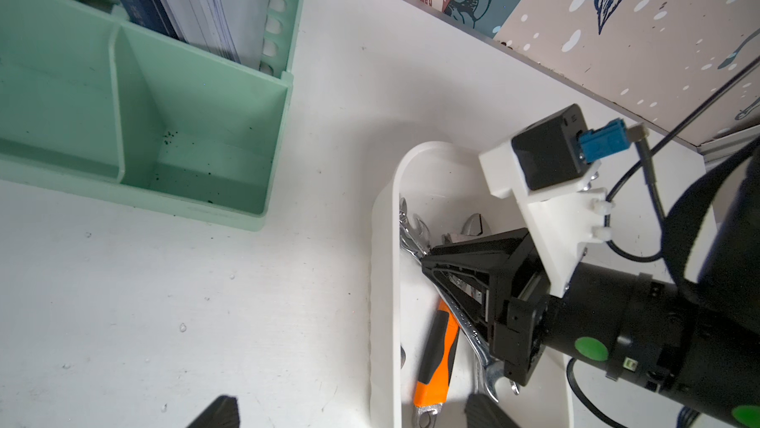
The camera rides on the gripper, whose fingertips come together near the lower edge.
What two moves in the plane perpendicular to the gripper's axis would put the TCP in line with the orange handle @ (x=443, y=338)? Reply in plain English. It's 0.083 meters right and 0.100 meters down in the gripper's frame.
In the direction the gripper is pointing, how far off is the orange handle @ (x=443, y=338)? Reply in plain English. About 0.133 meters.
